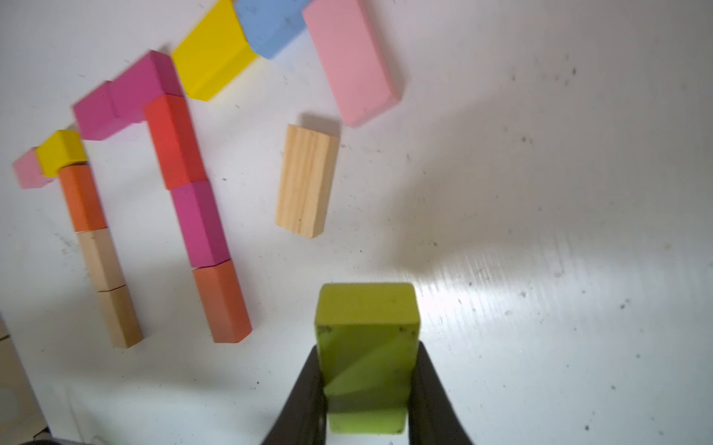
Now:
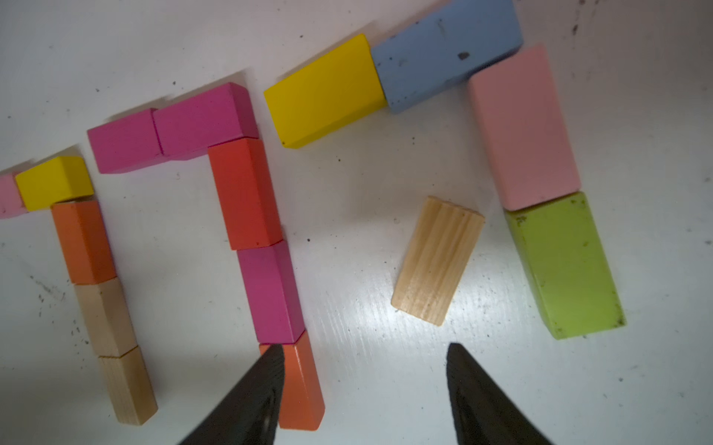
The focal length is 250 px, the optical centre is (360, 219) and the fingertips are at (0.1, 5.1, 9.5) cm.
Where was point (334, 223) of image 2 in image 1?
[241, 162]
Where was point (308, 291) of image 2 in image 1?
[229, 225]
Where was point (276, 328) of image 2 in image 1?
[202, 254]
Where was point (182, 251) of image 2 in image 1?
[144, 199]
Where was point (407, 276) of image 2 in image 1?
[282, 197]
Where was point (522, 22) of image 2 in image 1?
out of view
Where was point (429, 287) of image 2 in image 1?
[298, 204]
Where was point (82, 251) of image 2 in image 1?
[78, 205]
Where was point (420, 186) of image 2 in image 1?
[293, 119]
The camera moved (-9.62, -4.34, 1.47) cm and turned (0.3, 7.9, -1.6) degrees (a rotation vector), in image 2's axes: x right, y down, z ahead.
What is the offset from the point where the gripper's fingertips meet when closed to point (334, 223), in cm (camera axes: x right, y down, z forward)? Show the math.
Match in image 1: (241, 162)
Lens distortion: small
Without the rotation = (241, 162) rotated by (-0.3, -7.9, 1.6) degrees = (197, 155)
Shift in x = 197 - 334 = -137 px
Pixels from centre = 197 - 360 = -163 px
Depth = (focal length × move right - pixels from centre × move ahead) / shift = (250 × (-9.62) - (-163) × 1.47) / (-137) = (-2405 - (-239.61)) / (-137) = -2165.39 / (-137) = 15.8 cm
Right of the camera = (x - centre x) × depth / focal length = (334 - 360) × 15.8 / 250 = -1.6 cm
Down from the camera = (y - centre y) × depth / focal length = (223 - 219) × 15.8 / 250 = 0.3 cm
Offset = (right, down, depth) - fingertips = (-1.6, 0.3, 15.8) - (0.1, 5.1, 9.5) = (-1.7, -4.8, 6.3) cm
Is that point where the fingertips would close? no
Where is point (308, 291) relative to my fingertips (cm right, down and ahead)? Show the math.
Match in image 1: (229, 225)
Lens distortion: small
Without the rotation = (229, 225) rotated by (-0.3, -7.9, 1.6) degrees = (181, 222)
Shift in x = 181 - 308 = -127 px
Pixels from centre = 181 - 360 = -179 px
Depth = (focal length × move right - pixels from centre × move ahead) / shift = (250 × (-9.62) - (-179) × 1.47) / (-127) = (-2405 - (-263.13)) / (-127) = -2141.87 / (-127) = 16.9 cm
Right of the camera ≈ -3.5 cm
Down from the camera ≈ 4.6 cm
Offset = (right, down, depth) - fingertips = (-3.5, 4.6, 16.9) - (0.1, 5.1, 9.5) = (-3.6, -0.5, 7.4) cm
Is that point where the fingertips would close? no
